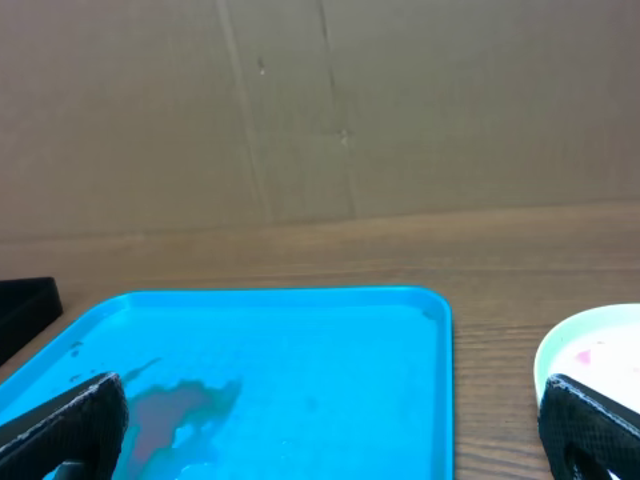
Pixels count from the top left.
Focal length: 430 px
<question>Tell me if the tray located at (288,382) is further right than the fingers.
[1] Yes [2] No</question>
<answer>[2] No</answer>
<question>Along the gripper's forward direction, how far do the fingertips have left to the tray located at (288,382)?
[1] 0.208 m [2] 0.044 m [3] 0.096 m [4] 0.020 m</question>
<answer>[1] 0.208 m</answer>
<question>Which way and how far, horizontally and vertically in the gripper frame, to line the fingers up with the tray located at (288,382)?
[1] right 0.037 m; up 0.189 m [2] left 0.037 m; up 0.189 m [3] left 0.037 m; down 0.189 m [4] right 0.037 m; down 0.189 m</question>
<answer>[3] left 0.037 m; down 0.189 m</answer>
